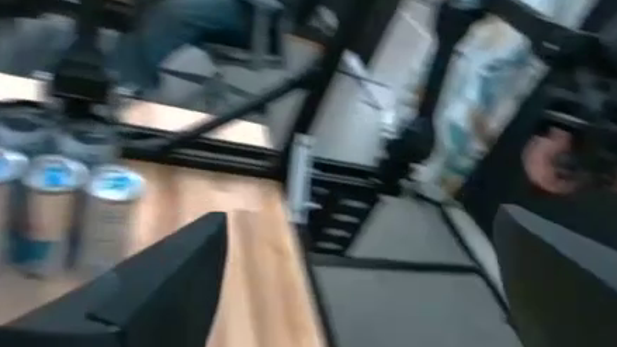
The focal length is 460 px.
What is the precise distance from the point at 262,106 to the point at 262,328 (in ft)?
1.13

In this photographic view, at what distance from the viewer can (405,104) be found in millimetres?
3021

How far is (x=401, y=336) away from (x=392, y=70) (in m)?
2.77

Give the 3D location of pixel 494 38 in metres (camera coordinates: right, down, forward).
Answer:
(0.966, -0.703, 2.331)

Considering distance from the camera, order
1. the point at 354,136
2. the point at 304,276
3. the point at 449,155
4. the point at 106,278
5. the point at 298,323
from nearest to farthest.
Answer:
the point at 106,278
the point at 298,323
the point at 304,276
the point at 449,155
the point at 354,136

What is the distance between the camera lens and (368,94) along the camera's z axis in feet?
11.81

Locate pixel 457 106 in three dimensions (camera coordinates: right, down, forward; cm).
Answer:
(84.2, -38.2, 255.3)

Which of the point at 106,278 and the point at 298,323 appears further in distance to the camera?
the point at 298,323

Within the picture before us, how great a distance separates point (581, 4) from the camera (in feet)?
6.73

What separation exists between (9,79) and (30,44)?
172.3cm

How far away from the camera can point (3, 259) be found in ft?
1.54

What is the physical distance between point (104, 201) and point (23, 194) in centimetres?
7.7

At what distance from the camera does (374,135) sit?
3045mm

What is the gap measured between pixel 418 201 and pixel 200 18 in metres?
1.59

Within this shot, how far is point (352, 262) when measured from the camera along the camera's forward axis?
6.755ft

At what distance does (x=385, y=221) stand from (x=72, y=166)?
6.810 feet

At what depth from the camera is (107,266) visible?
497 millimetres

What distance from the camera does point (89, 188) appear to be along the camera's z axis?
0.44 meters

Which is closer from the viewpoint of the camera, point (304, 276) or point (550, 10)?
point (304, 276)

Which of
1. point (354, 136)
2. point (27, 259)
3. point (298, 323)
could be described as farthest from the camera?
point (354, 136)

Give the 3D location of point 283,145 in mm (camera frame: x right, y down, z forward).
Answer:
(-46, -52, 827)

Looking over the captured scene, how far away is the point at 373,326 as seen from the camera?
1.81 m

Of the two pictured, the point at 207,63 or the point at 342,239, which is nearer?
the point at 342,239
